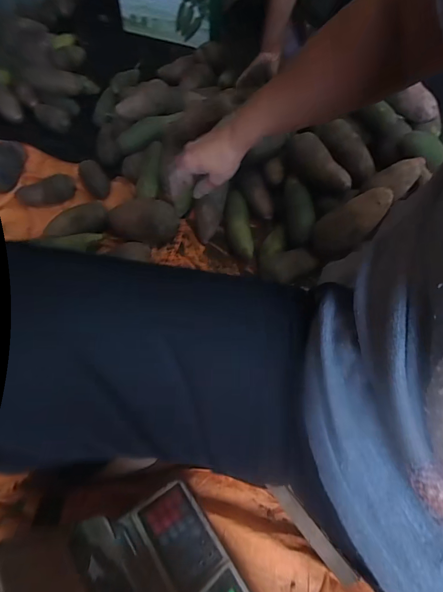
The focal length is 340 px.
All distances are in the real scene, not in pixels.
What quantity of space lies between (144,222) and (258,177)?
0.28m

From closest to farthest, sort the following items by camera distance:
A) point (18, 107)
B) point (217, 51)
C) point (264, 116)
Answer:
point (264, 116)
point (18, 107)
point (217, 51)

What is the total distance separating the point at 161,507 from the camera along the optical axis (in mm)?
491

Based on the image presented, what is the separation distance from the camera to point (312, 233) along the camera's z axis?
2.310 feet

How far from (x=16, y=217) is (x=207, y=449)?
789 millimetres

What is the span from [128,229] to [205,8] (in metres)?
0.93

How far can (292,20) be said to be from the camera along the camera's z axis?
0.89 metres

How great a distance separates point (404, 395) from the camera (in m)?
0.18

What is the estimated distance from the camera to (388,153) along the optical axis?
0.75 meters

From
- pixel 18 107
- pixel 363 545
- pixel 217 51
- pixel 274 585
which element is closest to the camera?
pixel 363 545

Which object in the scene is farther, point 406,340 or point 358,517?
point 358,517

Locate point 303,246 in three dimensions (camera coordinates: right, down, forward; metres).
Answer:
(0.175, -0.104, 0.716)

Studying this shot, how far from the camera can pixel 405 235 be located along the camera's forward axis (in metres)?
0.21

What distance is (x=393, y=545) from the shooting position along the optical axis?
19.6 centimetres

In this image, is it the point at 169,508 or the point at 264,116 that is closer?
the point at 264,116

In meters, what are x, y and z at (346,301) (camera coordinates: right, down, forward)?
(0.101, 0.004, 0.271)

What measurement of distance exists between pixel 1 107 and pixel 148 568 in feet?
3.79

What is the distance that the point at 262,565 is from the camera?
1.600 ft

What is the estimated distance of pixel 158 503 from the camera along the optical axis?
1.624ft

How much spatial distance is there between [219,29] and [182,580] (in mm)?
1553

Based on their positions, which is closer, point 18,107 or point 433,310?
point 433,310

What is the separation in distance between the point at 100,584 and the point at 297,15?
3.856 ft

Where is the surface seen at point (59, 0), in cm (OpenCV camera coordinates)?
(-57.1, -104.0, 118.8)
